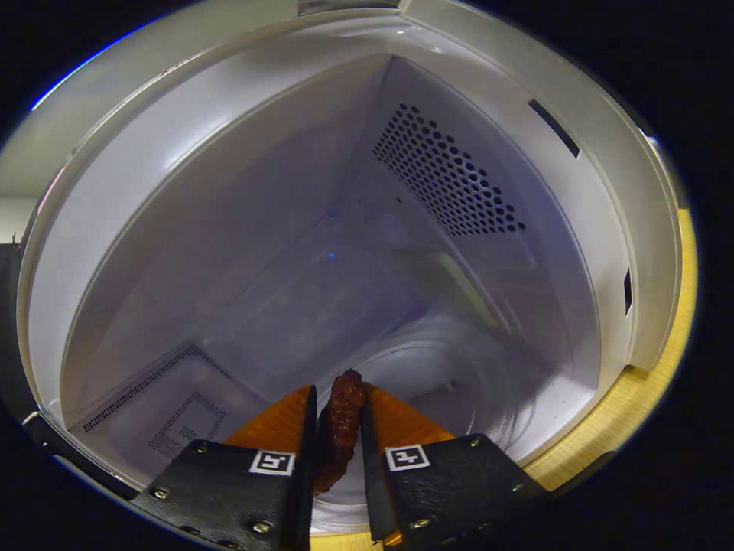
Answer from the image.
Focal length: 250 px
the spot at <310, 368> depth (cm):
27.2
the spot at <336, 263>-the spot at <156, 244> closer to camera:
spot at <156, 244>
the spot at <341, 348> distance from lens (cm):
27.7
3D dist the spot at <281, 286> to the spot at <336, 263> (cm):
6.4
